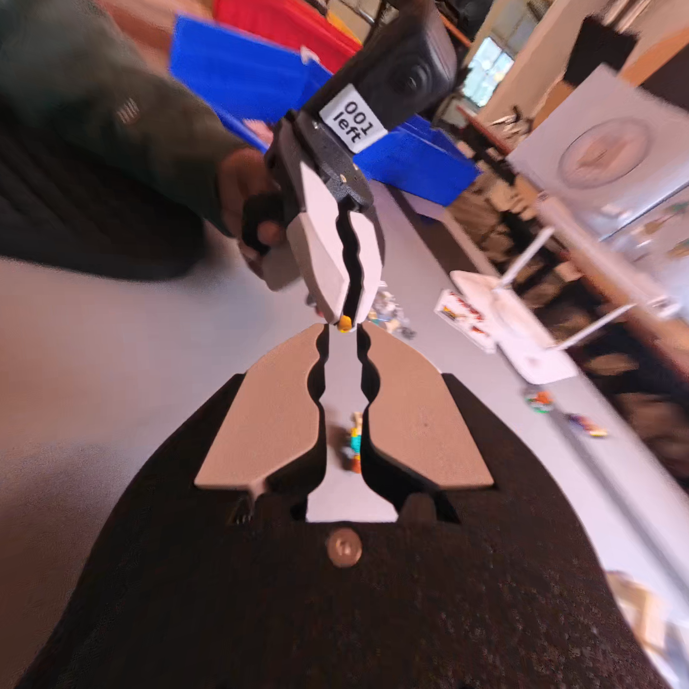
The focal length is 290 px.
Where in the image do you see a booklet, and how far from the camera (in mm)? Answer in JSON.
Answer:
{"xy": [462, 317], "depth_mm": 425}

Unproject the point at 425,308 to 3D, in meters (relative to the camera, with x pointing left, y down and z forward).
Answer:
(-0.110, -0.049, 0.394)

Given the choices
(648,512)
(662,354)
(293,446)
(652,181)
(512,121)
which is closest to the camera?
(293,446)

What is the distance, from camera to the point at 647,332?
1188 millimetres

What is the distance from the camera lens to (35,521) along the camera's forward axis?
13.0 cm

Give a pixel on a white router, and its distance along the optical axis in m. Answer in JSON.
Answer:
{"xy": [522, 335], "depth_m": 0.462}

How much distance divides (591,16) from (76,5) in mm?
2097

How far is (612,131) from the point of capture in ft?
1.150

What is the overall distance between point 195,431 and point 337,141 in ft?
0.717

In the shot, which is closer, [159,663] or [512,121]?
[159,663]

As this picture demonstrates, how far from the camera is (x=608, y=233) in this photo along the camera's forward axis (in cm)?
34.5

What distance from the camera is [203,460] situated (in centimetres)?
6.8

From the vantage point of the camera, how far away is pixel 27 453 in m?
0.141

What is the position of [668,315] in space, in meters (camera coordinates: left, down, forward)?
(-0.348, -0.031, 0.310)

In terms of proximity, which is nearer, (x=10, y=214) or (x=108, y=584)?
(x=108, y=584)

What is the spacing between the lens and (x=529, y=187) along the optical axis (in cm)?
41.3

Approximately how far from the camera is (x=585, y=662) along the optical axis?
3.8 cm

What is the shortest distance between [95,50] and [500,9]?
6379 mm

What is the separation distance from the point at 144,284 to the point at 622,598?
15.12 inches
